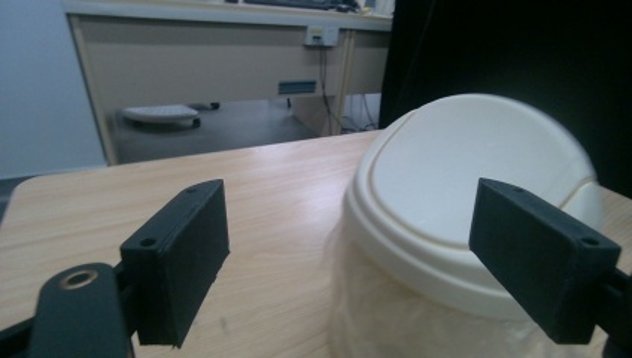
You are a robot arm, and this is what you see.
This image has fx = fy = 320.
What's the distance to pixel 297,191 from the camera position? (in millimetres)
Somewhere near 444 mm.
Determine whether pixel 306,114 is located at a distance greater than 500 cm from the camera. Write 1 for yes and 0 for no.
0
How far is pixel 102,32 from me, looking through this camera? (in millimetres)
Depth: 1160 mm.
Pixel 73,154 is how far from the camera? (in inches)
It's about 51.1 in away.
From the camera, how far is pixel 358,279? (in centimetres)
About 17.9 cm.
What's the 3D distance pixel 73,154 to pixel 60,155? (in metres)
My estimate is 0.045 m.
